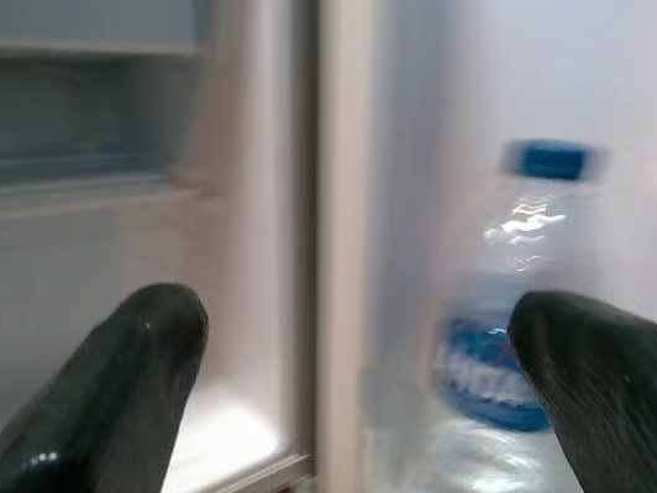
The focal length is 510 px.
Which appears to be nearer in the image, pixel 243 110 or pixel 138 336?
pixel 138 336

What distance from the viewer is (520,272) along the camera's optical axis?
0.22m

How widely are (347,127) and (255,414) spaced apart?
25.4cm

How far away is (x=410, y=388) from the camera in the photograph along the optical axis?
0.26 metres

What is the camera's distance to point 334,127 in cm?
25.6

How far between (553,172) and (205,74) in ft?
0.83

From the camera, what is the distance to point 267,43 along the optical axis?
295 mm

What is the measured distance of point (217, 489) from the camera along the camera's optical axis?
34.1 cm

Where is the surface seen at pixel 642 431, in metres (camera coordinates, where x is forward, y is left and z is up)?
(0.063, -0.040, -0.023)

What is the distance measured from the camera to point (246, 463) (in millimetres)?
362

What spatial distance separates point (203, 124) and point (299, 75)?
12.9cm

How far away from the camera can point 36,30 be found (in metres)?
0.28

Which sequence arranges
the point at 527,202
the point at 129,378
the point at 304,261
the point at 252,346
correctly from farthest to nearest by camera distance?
the point at 252,346, the point at 304,261, the point at 527,202, the point at 129,378

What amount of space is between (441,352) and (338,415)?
0.10m

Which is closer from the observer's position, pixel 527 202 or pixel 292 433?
pixel 527 202

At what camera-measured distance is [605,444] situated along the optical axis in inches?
2.83

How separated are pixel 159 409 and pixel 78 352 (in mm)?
15

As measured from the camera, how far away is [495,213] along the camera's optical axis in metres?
0.23

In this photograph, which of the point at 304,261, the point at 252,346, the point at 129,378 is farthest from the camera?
the point at 252,346

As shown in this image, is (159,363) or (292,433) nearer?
(159,363)

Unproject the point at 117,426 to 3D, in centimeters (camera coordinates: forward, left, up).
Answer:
(6.1, 2.6, -2.2)

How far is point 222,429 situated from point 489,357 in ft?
0.81

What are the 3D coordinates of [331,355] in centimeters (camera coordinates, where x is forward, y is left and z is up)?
(30.2, -0.2, -6.5)
